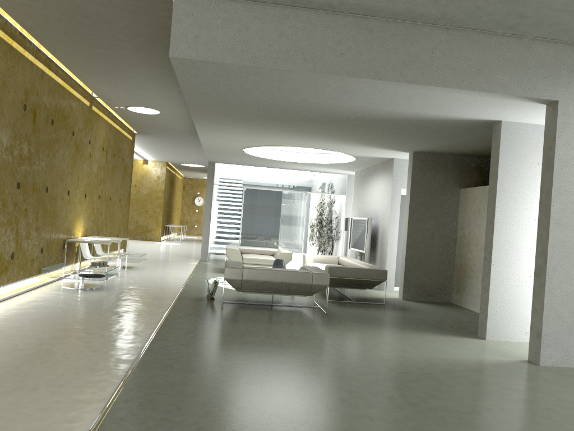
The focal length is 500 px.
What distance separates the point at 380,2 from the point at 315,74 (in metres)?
0.86

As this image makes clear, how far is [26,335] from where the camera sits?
470 cm

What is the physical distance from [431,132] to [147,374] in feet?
17.1

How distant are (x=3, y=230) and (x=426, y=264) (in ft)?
22.2

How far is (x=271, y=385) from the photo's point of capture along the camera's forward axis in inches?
150

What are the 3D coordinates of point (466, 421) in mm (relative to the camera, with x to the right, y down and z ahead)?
(1226, 1402, 3393)

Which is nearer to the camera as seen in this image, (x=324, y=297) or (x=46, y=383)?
(x=46, y=383)

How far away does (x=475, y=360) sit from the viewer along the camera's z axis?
505 centimetres

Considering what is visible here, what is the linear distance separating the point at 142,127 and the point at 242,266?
672 cm

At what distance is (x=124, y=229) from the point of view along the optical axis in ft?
43.1

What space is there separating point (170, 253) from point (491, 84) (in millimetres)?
11919

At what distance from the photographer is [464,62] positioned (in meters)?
4.95

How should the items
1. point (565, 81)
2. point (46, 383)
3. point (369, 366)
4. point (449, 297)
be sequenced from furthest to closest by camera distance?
point (449, 297) > point (565, 81) > point (369, 366) > point (46, 383)

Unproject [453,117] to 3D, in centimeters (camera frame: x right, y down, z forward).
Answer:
(206, -121, 616)

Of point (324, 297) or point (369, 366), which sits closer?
point (369, 366)

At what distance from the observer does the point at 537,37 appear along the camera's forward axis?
501 cm

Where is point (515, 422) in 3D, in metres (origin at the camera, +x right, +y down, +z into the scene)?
(1.58, 1.43, 3.43)

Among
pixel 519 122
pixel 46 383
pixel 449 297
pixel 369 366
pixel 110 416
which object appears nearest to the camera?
pixel 110 416

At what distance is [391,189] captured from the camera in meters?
10.1

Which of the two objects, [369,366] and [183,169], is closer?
[369,366]

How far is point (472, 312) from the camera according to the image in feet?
26.9

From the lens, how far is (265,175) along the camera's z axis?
13.8 metres

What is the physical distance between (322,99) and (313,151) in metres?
6.17
